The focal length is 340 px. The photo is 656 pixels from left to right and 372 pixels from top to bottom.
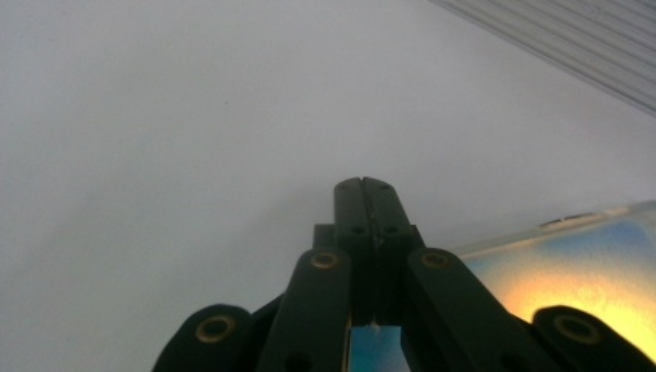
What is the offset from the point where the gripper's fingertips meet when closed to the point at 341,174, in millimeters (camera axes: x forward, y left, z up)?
(8, 5, 12)

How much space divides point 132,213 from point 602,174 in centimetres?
17.6

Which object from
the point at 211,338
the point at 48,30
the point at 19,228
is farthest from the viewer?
the point at 48,30

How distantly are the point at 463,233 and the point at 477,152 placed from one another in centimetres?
3.4

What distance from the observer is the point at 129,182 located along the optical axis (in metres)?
0.112

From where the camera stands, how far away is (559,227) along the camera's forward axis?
4.82 inches

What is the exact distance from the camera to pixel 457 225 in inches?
4.68

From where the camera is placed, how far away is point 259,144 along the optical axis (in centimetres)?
12.3

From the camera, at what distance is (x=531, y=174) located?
130 mm

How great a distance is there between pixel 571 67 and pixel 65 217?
212mm

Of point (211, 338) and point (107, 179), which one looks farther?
point (107, 179)

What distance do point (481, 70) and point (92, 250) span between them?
16.4 centimetres

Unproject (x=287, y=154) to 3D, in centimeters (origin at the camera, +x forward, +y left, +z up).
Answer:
(12.3, 1.5, 1.2)

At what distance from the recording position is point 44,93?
0.397ft

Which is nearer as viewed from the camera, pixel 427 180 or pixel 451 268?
pixel 451 268

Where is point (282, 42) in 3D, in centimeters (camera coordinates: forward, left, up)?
(14.2, 2.0, 6.1)

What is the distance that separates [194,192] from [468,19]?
14.6cm

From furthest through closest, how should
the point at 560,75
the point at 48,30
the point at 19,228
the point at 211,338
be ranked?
the point at 560,75
the point at 48,30
the point at 19,228
the point at 211,338

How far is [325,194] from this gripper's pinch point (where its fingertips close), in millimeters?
12

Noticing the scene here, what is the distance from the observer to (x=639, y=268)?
11.9 cm

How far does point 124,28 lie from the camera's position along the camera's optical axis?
0.447ft

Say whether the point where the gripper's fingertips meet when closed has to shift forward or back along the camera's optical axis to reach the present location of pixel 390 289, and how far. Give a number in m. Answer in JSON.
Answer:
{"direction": "back", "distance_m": 0.039}

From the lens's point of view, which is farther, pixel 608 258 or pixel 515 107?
pixel 515 107

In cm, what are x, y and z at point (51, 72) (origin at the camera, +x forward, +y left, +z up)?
(12.5, 10.4, 4.3)

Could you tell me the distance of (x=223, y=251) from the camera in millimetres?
107

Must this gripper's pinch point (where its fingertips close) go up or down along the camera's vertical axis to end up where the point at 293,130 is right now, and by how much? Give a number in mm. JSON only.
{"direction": "up", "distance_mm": 28}

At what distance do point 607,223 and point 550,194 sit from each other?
0.023m
